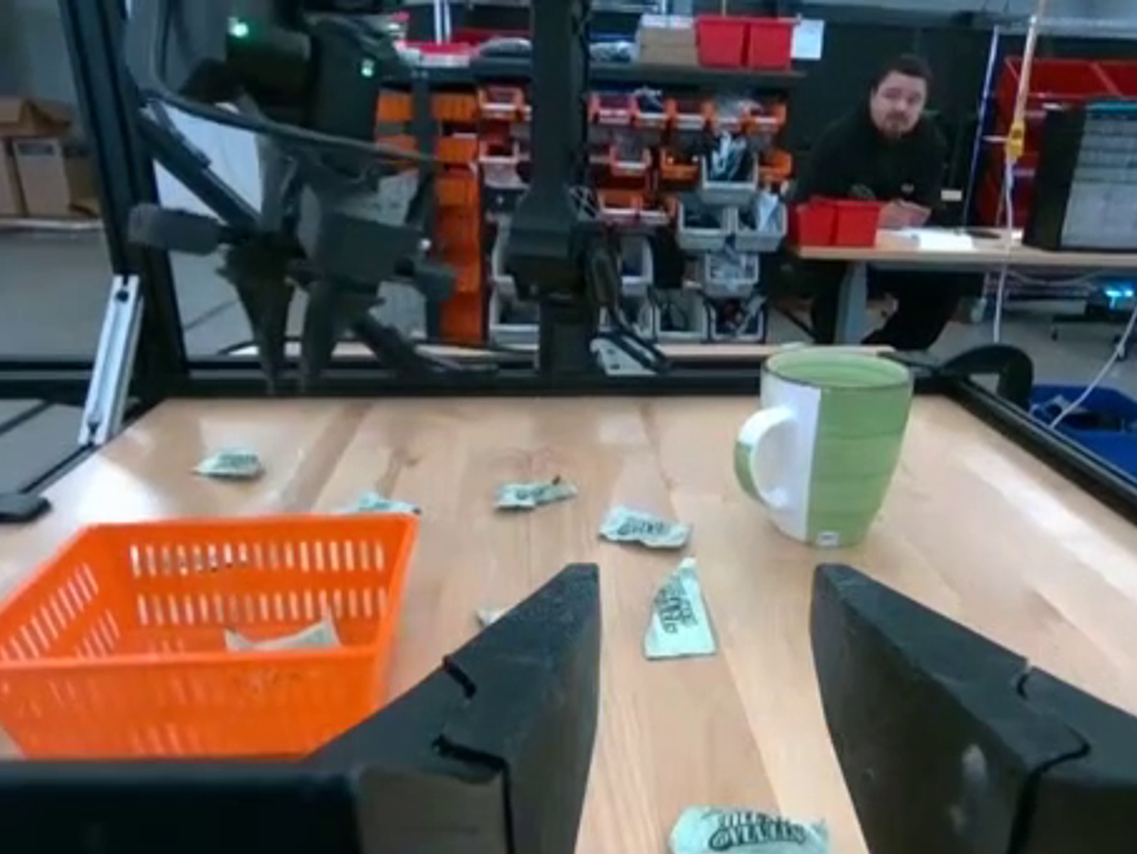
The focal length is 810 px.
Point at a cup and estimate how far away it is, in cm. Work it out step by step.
Pixel: (824, 435)
Edge pixels: (787, 533), (852, 353)
Size in pixels = sqrt((852 - 787)**2 + (533 - 353)**2) = 191 px
Actual size ~ 11.4 cm
Depth = focal length * actual size / size in pixels = 810 * 11.4 / 191 = 48.3 cm
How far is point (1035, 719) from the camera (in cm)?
6.5
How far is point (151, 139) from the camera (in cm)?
62.9
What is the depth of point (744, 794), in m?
0.31
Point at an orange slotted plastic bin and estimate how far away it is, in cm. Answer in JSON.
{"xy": [99, 666], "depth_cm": 27.9}
